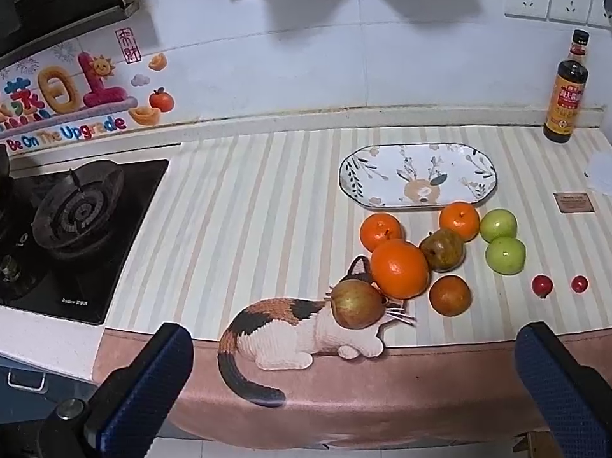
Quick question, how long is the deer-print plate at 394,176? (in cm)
28.8 centimetres.
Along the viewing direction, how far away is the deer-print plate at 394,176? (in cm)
72.1 centimetres.
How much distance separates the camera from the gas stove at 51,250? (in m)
0.662 metres.
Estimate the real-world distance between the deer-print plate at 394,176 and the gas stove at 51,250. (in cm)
74.8 centimetres.
